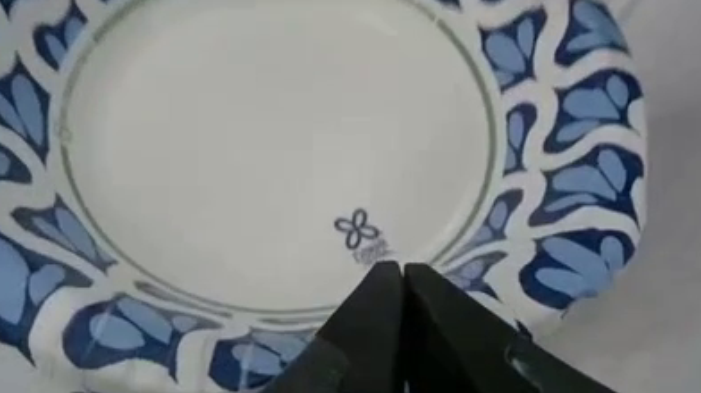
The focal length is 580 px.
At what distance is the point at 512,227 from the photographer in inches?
6.02

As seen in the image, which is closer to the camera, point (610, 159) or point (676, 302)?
point (610, 159)

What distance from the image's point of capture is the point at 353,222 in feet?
0.575

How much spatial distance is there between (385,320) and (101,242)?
0.099m

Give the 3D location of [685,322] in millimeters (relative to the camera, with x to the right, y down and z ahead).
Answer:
(100, 38, 173)

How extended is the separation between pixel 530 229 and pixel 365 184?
5.5 cm

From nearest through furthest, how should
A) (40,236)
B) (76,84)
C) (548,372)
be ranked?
(548,372) → (40,236) → (76,84)

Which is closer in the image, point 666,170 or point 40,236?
point 40,236

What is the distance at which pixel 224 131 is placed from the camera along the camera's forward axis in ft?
0.602

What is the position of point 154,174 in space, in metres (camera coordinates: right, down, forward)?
(-0.058, -0.007, 0.170)

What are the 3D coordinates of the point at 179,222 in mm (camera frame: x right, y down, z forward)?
(-49, 7, 166)

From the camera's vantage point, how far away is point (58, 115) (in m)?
0.164

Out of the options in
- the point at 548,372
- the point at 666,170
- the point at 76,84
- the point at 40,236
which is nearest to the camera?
the point at 548,372

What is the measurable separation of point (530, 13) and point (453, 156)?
0.051 metres

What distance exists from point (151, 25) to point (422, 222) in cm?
10.9

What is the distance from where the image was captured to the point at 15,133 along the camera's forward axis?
5.86 inches

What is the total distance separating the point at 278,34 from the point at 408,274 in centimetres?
12.7

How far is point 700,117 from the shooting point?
21.7cm

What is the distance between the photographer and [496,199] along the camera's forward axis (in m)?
0.170

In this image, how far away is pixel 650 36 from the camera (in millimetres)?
241

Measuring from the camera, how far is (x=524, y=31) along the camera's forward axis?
183mm

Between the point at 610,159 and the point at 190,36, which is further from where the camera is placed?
the point at 190,36
